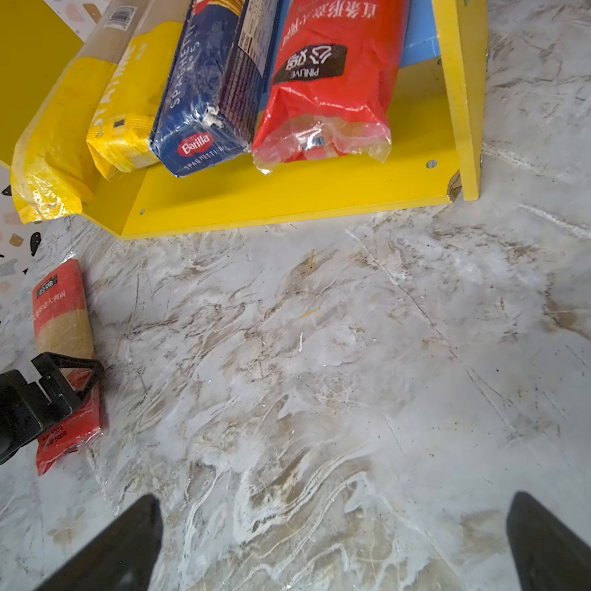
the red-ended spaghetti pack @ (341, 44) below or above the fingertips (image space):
above
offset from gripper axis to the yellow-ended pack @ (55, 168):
225 mm to the left / 55 mm up
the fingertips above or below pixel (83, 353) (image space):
below
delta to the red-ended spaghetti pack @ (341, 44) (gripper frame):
6 mm to the right / 120 mm up / 153 mm forward
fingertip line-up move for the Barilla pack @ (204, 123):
75 mm to the left / 87 mm up
